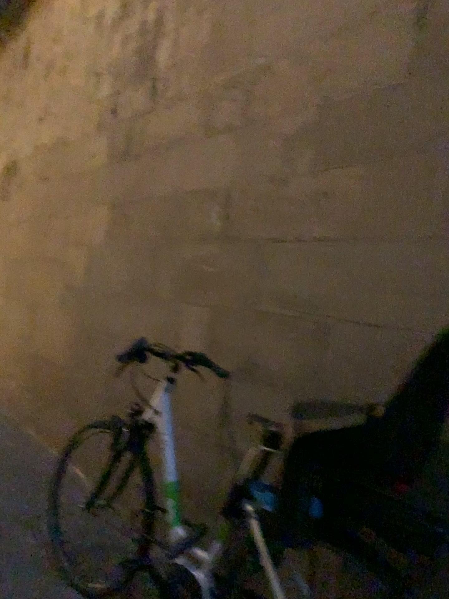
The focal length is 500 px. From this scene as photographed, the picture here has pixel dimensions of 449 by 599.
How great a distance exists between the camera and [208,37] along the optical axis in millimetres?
2607

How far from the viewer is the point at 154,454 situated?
2.50 metres

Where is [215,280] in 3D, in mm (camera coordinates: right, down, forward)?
(-40, -57, 2338)

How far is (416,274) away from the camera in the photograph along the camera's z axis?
1.57m

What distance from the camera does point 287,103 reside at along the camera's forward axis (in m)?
2.09

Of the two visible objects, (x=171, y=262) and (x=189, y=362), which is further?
(x=171, y=262)

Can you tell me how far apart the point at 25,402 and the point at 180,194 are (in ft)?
7.68

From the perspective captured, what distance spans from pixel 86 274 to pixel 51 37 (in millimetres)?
2439

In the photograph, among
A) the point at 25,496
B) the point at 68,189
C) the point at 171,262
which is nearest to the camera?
the point at 171,262

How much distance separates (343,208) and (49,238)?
9.17 ft

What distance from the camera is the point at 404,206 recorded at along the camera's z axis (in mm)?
1624

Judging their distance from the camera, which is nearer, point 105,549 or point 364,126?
point 364,126

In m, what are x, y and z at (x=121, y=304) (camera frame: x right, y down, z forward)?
(-0.60, 0.07, 2.96)

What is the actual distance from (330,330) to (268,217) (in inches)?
22.7

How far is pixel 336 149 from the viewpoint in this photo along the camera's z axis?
6.13 ft

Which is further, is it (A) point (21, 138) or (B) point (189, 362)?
(A) point (21, 138)

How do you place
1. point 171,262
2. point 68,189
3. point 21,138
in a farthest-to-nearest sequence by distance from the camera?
point 21,138 > point 68,189 > point 171,262

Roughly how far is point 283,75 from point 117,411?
1.95 m

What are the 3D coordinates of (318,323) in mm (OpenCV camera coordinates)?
(348, 110, 1844)

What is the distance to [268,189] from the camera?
2.12 metres

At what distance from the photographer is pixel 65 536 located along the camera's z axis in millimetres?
2432

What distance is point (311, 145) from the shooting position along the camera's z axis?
197 cm

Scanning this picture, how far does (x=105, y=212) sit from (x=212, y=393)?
5.10 feet
